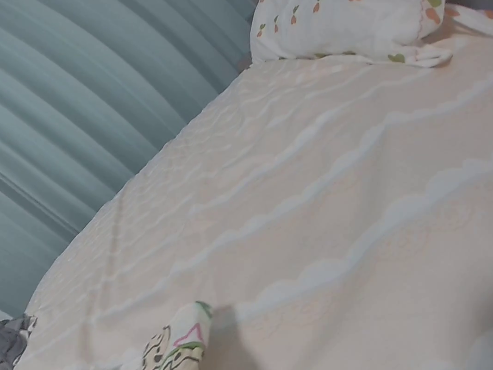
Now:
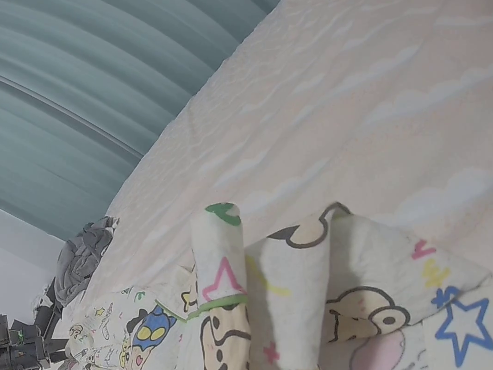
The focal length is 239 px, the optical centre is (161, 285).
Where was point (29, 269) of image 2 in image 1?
out of view
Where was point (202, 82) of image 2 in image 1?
[142, 164]
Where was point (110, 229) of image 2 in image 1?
[25, 333]
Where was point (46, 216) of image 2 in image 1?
out of view
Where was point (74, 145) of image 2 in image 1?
[7, 211]
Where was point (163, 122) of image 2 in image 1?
[100, 199]
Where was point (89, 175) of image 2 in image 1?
[21, 245]
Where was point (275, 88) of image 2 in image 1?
[216, 243]
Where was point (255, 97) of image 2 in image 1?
[185, 243]
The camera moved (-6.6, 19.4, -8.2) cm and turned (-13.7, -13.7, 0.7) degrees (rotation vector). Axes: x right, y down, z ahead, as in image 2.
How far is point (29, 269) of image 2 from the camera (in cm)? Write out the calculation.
Same point in image 1: out of view, so can't triangulate
Depth ~ 255.9 cm
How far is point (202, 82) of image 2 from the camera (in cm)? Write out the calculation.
Same point in image 1: (142, 164)
Lens distortion: too large to triangulate
Depth ~ 106.2 cm
